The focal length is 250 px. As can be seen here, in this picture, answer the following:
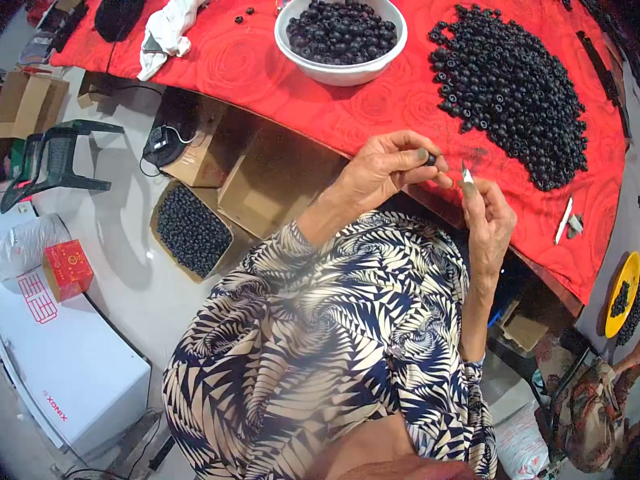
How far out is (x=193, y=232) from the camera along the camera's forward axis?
0.688 m

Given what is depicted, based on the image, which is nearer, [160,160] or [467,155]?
[467,155]

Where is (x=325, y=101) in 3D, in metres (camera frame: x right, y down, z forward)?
(0.009, -0.195, 0.307)

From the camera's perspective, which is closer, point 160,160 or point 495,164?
point 495,164

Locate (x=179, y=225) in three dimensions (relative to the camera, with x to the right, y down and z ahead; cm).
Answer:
(-44.0, -4.8, 68.3)

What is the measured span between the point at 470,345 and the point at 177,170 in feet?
2.738

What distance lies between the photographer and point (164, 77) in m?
0.314

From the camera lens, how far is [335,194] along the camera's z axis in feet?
0.933

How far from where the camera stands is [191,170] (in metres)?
0.637

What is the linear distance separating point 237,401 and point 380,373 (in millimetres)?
119

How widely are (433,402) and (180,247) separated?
78.1 centimetres

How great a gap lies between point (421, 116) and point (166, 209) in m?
0.748

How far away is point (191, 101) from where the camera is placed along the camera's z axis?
0.603 meters

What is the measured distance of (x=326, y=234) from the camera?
1.043 ft

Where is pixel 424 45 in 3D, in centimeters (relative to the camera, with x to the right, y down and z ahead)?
(16.6, -30.3, 26.8)

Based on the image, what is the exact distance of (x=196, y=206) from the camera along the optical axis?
26.67 inches

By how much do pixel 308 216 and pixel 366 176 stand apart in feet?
0.306

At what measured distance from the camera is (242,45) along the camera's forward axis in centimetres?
29.8

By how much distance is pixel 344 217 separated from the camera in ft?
0.980

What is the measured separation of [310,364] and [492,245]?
226mm
